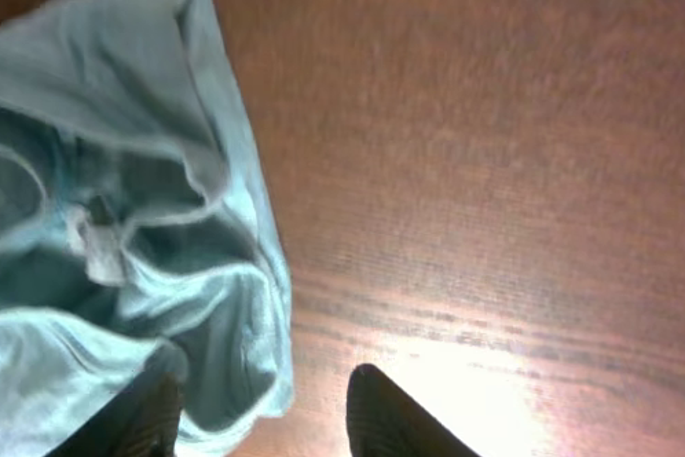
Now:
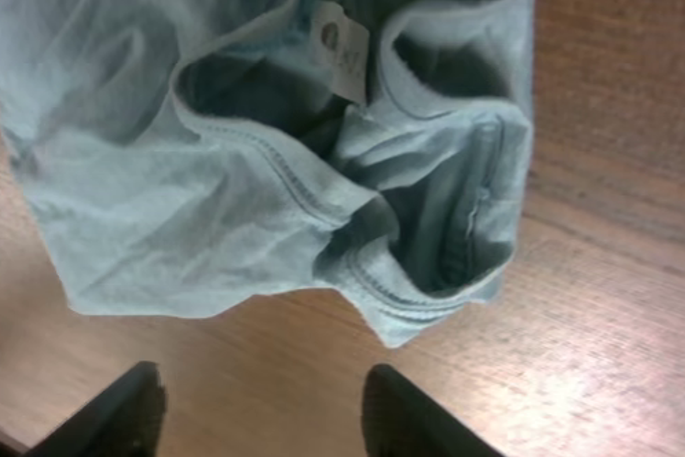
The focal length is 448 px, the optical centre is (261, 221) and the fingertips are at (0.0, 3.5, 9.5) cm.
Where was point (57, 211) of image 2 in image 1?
out of view
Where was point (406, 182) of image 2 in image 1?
[190, 324]
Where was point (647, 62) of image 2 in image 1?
[355, 205]
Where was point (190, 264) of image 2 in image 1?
out of view
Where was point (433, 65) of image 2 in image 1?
[185, 236]
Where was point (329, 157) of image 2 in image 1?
[109, 321]
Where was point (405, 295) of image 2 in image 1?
[194, 437]
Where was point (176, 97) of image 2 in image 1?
out of view
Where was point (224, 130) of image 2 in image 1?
[0, 315]
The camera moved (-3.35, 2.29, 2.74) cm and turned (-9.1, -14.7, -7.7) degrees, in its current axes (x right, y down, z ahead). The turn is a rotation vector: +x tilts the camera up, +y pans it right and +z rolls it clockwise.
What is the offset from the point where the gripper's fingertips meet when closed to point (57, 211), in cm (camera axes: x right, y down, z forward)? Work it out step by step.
Same point in image 1: out of view, so can't triangulate
Depth ≈ 20.1 cm
Right of the camera = (x - centre x) × depth / focal length = (57 - 261) × 20.1 / 448 = -9.2 cm
Down from the camera = (y - centre y) × depth / focal length = (211 - 221) × 20.1 / 448 = -0.4 cm
Offset = (right, down, depth) - fingertips = (-9.2, -0.4, 20.1) - (0.0, 3.5, 9.5) = (-9.2, -3.9, 10.6) cm
Between the fingers? no
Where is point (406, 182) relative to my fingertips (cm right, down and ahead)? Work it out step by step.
Same point in image 1: (190, 324)
Lens distortion: small
With the camera's turn undone = (190, 324) rotated by (9.1, 14.7, 7.7) degrees = (298, 248)
Parallax in x = 298 - 406 = -108 px
Pixels from centre = 298 - 261 = 37 px
Depth = (focal length × move right - pixels from centre × move ahead) / parallax = (448 × (-3.35) - 37 × 2.74) / (-108) = (-1500.8 - 101.38) / (-108) = -1602.18 / (-108) = 14.8 cm
Right of the camera = (x - centre x) × depth / focal length = (406 - 261) × 14.8 / 448 = 4.8 cm
Down from the camera = (y - centre y) × depth / focal length = (182 - 221) × 14.8 / 448 = -1.3 cm
Offset = (right, down, depth) - fingertips = (4.8, -1.3, 14.8) - (0.0, 3.5, 9.5) = (4.8, -4.8, 5.3) cm
Between the fingers? no
